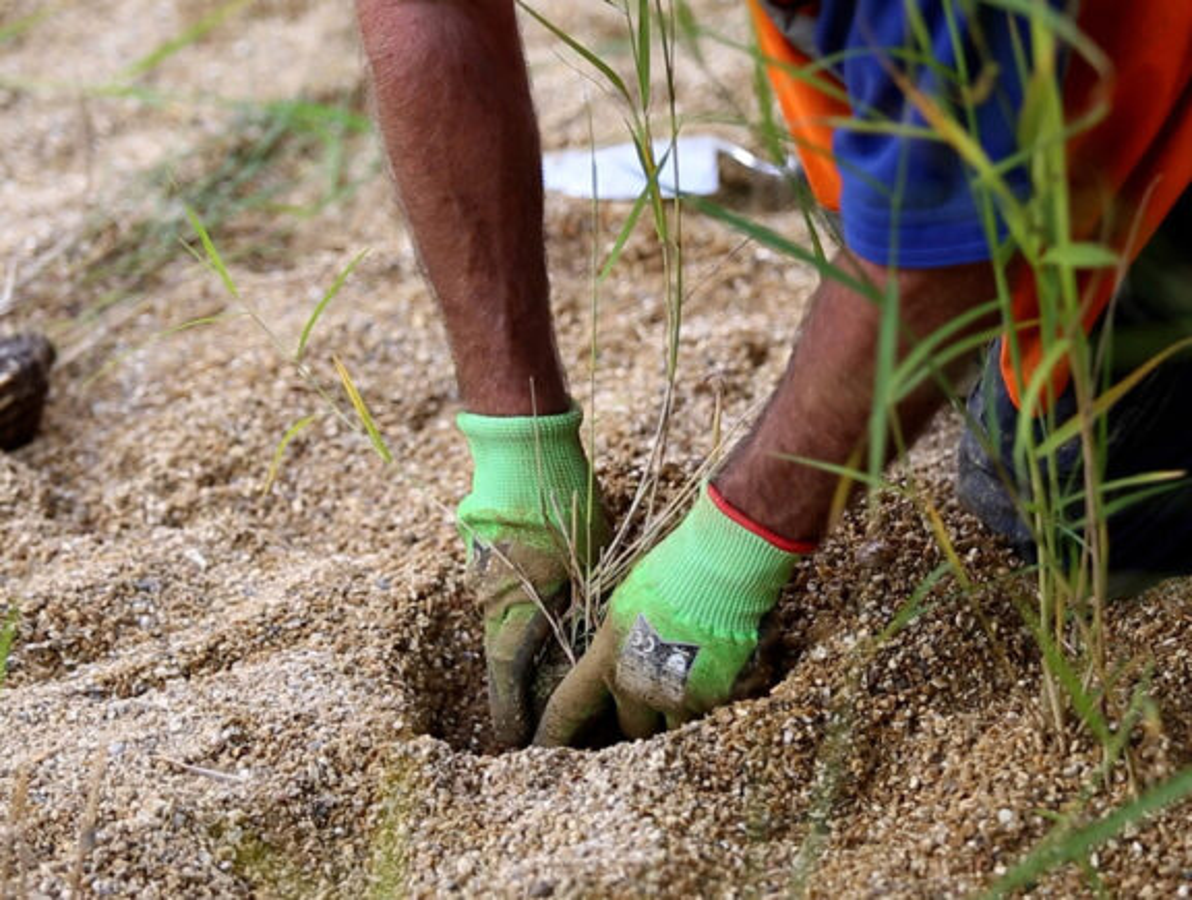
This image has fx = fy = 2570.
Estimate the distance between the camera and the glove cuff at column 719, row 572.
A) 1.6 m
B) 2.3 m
A
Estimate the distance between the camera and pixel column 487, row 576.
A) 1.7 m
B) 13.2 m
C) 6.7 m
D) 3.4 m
A
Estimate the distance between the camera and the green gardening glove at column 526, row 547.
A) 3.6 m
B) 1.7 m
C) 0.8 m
B
